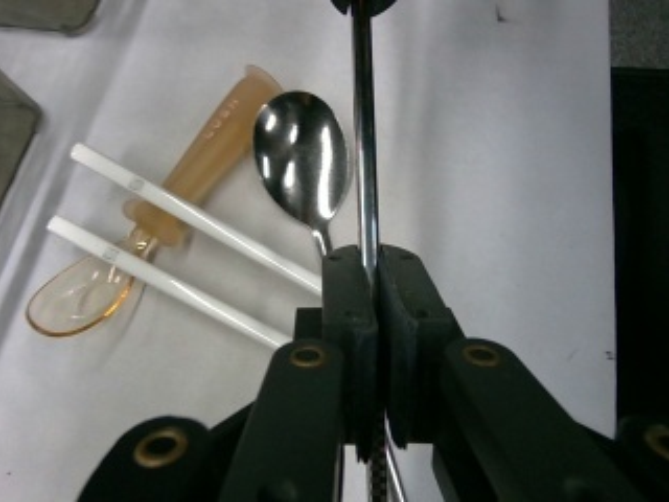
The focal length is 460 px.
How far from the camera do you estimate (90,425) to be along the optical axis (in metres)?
0.160

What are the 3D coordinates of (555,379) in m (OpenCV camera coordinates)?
(0.074, 0.043, 0.152)

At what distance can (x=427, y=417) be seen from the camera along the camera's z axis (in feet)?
0.261

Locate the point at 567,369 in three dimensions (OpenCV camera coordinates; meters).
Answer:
(0.078, 0.040, 0.153)

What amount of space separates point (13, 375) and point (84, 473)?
0.048 meters

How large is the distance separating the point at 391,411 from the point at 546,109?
153 mm

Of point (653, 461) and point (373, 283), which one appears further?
point (373, 283)

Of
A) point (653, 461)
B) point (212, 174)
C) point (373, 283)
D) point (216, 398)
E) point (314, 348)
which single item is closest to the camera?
point (653, 461)

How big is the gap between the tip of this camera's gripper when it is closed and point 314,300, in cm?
5.8

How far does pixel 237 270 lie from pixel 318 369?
0.112 meters

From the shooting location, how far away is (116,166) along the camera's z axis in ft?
0.553

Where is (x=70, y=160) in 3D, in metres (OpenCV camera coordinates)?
(-0.116, -0.040, 0.198)

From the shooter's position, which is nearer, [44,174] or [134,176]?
[134,176]

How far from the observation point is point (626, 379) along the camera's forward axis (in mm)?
216

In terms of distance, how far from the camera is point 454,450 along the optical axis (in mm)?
71

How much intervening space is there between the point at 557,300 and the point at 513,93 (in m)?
0.088

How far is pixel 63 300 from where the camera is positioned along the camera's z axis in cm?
17.6

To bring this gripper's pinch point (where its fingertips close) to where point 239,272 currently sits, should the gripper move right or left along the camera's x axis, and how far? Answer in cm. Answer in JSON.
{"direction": "left", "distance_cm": 4.5}

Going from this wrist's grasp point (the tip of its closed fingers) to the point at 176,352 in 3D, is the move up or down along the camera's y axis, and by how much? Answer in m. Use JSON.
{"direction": "down", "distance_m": 0.030}

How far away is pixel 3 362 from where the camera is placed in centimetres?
17.0

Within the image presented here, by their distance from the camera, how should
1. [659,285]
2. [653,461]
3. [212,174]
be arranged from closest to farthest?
[653,461]
[212,174]
[659,285]

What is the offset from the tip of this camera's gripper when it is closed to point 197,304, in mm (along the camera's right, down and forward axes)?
(-57, 11, 47)

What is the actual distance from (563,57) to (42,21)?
0.788ft

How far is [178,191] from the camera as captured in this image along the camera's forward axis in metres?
0.177

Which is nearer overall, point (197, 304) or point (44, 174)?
point (197, 304)

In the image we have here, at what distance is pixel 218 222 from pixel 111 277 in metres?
0.053

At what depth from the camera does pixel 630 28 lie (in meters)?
0.976
